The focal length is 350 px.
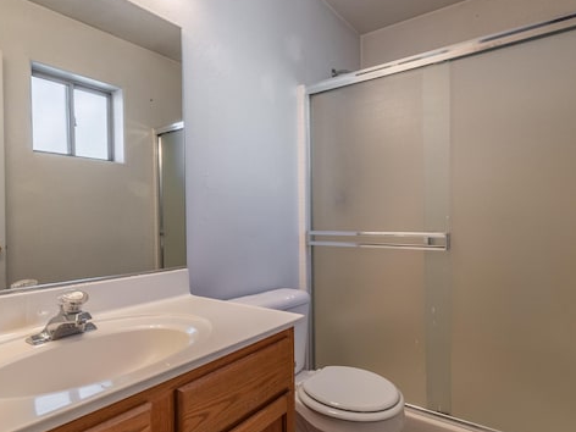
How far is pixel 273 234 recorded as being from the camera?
179 centimetres

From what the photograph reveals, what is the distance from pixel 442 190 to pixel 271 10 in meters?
1.22

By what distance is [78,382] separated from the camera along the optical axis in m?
0.81

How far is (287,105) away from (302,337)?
1.20 m

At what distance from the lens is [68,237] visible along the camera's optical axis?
1011 millimetres

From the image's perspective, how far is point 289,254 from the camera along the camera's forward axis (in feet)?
6.28

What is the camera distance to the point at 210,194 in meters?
1.44

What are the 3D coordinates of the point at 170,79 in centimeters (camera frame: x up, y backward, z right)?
(50, -129, -43)

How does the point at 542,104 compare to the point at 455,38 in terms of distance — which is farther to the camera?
the point at 455,38

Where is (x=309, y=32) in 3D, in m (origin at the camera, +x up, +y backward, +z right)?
(1.07, -2.04, 0.12)

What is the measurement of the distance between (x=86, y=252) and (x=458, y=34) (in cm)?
245

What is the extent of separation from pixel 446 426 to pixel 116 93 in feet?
6.21

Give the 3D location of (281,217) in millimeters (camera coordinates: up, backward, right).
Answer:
(-11, -1847, -35)

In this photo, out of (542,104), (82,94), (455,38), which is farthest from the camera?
(455,38)

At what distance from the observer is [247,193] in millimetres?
1617

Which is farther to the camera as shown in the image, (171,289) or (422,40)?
(422,40)

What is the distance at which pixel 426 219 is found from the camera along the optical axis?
1.65 metres

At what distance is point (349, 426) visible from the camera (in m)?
1.11

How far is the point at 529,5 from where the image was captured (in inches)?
79.8

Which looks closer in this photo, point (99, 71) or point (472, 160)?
point (99, 71)

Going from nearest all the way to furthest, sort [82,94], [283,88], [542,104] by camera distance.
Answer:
[82,94], [542,104], [283,88]

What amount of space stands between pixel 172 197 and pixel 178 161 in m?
0.13

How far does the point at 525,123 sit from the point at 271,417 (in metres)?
1.46
